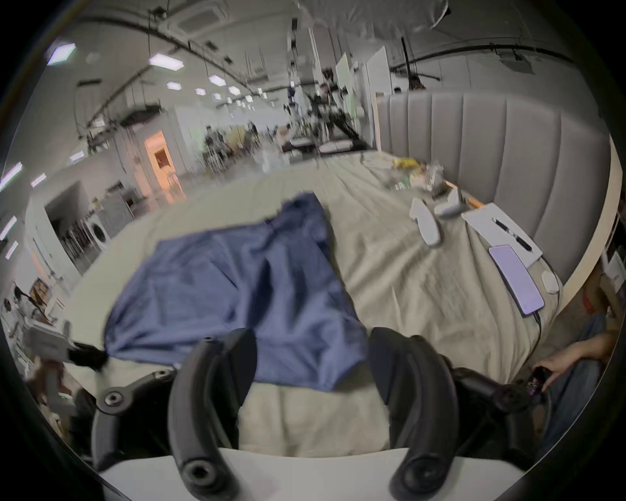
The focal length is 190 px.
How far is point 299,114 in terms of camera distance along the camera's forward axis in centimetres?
315.2

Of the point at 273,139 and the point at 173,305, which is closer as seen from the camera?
the point at 173,305

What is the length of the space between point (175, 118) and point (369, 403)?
26.208 feet

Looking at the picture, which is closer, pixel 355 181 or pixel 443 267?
pixel 443 267

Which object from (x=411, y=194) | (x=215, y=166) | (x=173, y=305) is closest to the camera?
(x=173, y=305)

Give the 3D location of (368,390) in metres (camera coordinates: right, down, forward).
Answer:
(0.060, 0.153, 0.158)

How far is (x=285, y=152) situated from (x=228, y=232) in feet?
12.063

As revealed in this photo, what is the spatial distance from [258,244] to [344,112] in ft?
8.549

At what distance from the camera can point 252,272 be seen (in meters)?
0.295

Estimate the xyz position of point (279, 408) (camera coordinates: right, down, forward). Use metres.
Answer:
(-0.038, 0.174, 0.154)

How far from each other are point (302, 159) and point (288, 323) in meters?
3.463

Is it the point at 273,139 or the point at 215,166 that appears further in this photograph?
the point at 273,139

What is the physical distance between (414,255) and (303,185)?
496mm

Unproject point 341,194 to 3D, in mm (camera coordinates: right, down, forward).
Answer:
(85, -170, 543)

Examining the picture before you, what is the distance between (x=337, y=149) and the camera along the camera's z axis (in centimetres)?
232.6

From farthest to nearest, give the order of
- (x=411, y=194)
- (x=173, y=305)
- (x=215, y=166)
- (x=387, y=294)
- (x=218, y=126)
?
(x=218, y=126), (x=215, y=166), (x=411, y=194), (x=173, y=305), (x=387, y=294)

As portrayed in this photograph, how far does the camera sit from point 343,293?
0.854 feet

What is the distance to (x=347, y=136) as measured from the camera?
2458 millimetres

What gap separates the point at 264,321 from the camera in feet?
0.759

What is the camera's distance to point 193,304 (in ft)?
0.937

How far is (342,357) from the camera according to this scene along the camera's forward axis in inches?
6.22

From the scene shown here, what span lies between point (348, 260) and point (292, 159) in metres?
3.297

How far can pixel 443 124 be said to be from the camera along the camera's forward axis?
0.426 m
